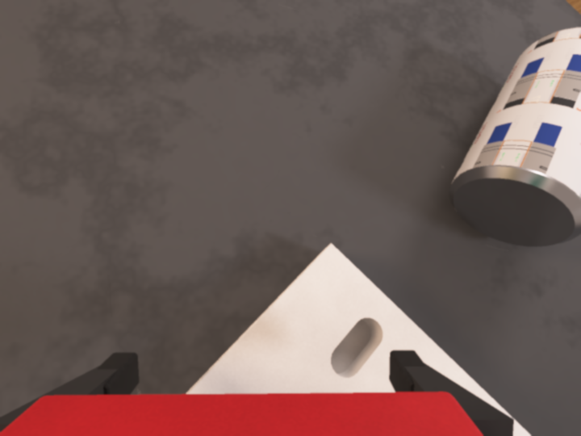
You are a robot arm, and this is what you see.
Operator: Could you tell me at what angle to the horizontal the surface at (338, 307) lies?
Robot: 0°
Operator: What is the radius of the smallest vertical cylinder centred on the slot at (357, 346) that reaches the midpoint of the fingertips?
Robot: 4.7 cm
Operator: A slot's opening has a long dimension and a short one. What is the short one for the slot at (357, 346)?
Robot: 1.5 cm
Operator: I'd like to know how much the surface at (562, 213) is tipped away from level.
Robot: 90°
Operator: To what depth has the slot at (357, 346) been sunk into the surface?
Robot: 1.7 cm
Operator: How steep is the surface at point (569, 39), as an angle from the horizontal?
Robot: 42°
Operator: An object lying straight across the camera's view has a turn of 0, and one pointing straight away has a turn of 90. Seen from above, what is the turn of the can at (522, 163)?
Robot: 57°
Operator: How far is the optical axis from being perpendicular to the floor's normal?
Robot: 71°
